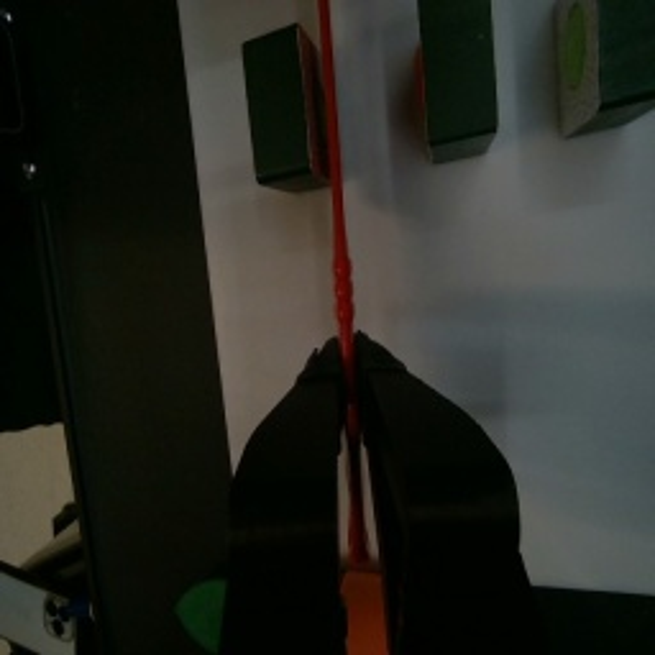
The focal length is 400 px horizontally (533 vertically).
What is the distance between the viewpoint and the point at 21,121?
20.8cm

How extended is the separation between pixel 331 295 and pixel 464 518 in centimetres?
11.9

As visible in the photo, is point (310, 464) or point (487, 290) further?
point (487, 290)

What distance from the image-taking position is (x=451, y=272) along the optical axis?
0.550 ft

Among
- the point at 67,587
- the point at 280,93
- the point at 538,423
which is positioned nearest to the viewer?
the point at 280,93

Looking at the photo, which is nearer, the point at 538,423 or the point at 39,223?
the point at 538,423

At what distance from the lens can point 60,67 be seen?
20.4 cm

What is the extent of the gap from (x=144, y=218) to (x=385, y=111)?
4.95 inches

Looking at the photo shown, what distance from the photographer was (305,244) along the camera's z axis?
18.2 centimetres

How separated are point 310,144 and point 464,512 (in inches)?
4.15

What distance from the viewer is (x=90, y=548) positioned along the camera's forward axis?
0.246 m

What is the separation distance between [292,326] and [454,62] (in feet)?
0.350

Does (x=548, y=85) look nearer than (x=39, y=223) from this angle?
Yes

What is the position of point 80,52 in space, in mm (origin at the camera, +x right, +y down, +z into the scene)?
(-126, -104, 199)

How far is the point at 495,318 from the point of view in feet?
0.544

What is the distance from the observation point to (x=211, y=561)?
22.1 centimetres

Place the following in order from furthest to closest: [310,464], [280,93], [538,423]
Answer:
1. [538,423]
2. [280,93]
3. [310,464]

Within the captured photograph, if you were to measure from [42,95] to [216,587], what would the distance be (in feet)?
0.695

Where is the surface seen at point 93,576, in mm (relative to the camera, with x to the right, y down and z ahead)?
(-148, 116, 247)

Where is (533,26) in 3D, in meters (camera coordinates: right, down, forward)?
(0.076, -0.084, 0.148)

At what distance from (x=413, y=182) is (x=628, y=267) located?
85mm

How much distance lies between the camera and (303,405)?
0.099 meters

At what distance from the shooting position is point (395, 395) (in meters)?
0.101
